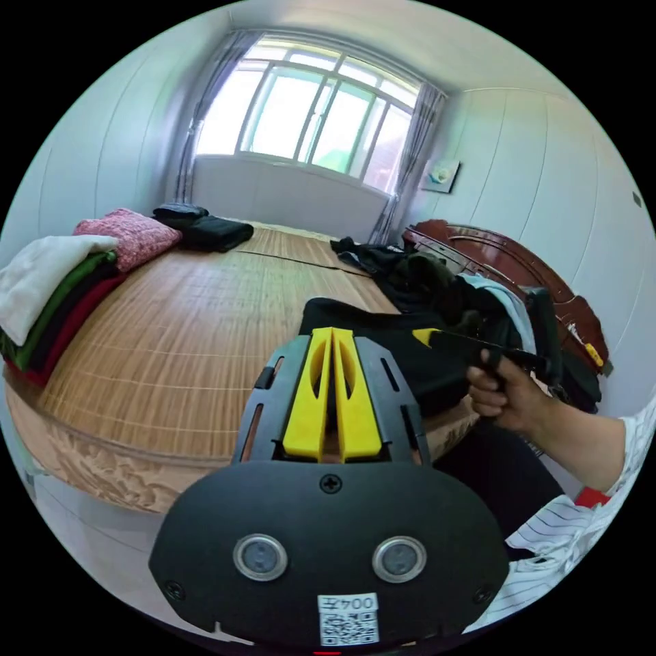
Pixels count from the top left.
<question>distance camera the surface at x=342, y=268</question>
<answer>Looks like 98.9 cm.</answer>
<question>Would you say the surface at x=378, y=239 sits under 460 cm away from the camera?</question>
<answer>Yes</answer>
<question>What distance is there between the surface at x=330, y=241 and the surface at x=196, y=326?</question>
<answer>Looks like 134.4 cm.</answer>
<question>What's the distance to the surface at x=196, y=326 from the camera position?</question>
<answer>Around 36.8 cm.</answer>
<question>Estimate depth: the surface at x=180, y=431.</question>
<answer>It's about 20.0 cm away.</answer>
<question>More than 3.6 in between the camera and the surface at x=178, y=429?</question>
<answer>Yes</answer>
